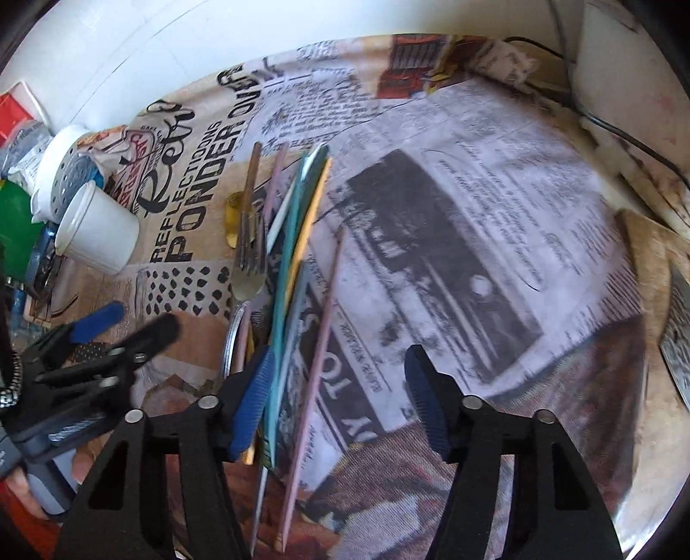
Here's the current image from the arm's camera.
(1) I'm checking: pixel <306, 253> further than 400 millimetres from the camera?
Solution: No
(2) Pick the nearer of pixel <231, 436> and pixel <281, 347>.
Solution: That would be pixel <231, 436>.
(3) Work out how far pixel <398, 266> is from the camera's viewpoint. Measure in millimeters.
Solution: That's 160 millimetres.
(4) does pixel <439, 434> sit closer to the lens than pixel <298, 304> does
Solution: Yes
